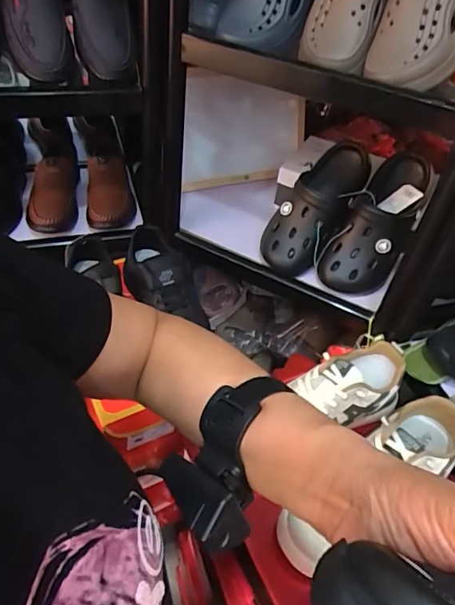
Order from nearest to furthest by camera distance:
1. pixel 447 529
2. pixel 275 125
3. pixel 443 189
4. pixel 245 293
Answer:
pixel 447 529 → pixel 443 189 → pixel 275 125 → pixel 245 293

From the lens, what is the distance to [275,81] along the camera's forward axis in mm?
591

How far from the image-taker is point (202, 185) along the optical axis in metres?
1.005

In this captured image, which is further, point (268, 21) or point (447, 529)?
point (268, 21)

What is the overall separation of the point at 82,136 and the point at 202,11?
50.0 centimetres

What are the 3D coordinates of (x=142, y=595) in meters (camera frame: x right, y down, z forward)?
(-0.042, 0.144, 0.235)

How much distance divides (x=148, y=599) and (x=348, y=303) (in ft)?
2.063

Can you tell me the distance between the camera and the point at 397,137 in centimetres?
101.2

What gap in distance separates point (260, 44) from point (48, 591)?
2.100 feet

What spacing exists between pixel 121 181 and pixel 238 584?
0.677m

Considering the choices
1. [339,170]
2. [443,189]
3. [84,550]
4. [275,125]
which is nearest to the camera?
[84,550]

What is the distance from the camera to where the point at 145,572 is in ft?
0.791

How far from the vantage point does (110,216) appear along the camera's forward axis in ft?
2.636

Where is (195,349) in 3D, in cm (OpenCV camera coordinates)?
(-2.4, 3.4, 34.1)

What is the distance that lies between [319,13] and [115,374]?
561mm

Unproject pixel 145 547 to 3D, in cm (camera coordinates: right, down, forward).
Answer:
(-4.3, 12.7, 24.6)

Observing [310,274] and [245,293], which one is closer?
[310,274]

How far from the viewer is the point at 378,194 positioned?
831mm

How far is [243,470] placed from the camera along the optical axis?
29.0 centimetres

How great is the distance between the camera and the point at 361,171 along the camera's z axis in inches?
32.15

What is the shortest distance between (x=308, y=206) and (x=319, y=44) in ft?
0.881

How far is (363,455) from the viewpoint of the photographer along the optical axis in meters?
0.242

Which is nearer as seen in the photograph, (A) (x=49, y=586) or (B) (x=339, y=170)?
(A) (x=49, y=586)
